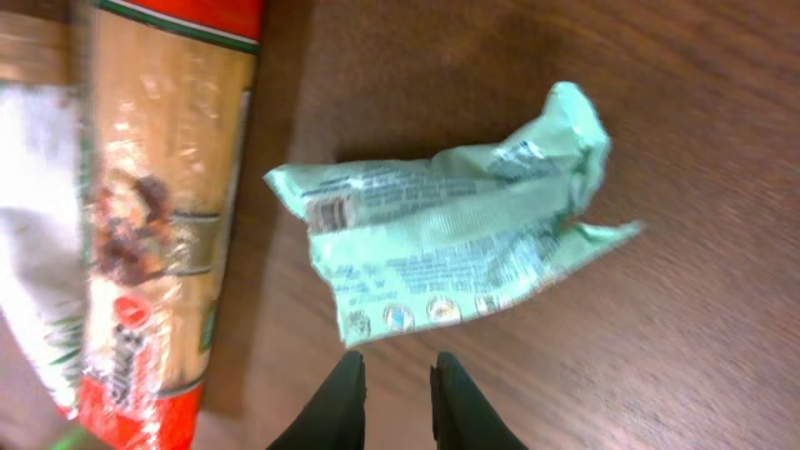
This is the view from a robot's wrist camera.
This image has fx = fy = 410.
The lateral move that lines the hand up with the green packet is 1.6 centimeters right.
The green packet lies at roughly 13.6 centimeters from the camera.
In my own camera frame, to point at the green packet I have to go up.
